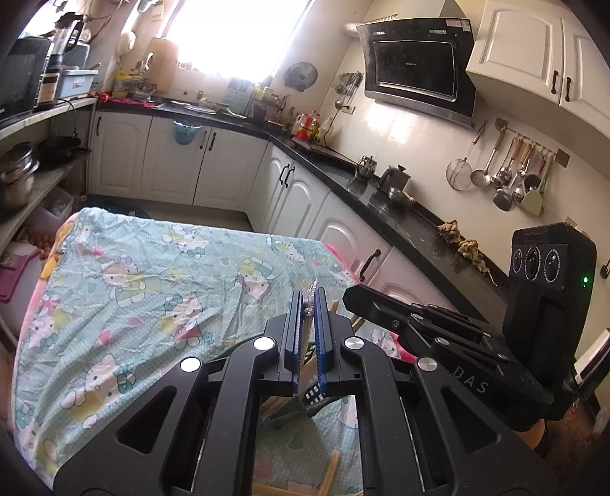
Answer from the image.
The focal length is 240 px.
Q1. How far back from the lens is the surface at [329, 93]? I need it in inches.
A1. The depth is 74.6 inches.

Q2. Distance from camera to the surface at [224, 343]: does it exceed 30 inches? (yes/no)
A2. No

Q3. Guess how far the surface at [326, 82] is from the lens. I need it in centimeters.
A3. Estimated at 186.7 centimeters.

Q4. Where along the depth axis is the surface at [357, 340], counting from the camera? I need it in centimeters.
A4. Somewhere near 8.0 centimeters.

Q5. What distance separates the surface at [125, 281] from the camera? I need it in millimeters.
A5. Looks like 339 millimeters.

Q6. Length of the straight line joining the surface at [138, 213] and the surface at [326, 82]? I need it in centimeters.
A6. It comes to 195.7 centimeters.

